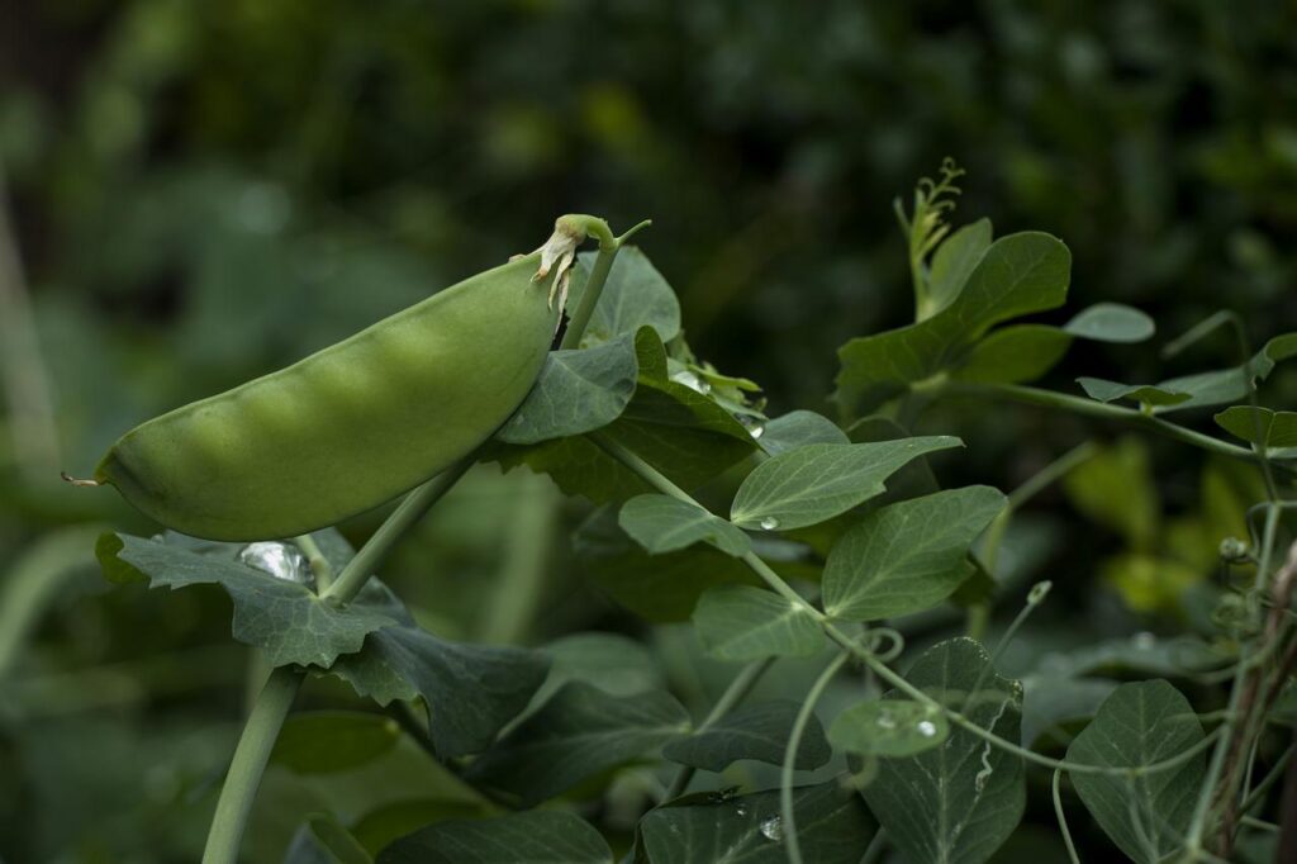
the snap pea pod located at 350,414 span across:
2 cm
the broad green leaf located at 253,597 range from camera:
29 cm
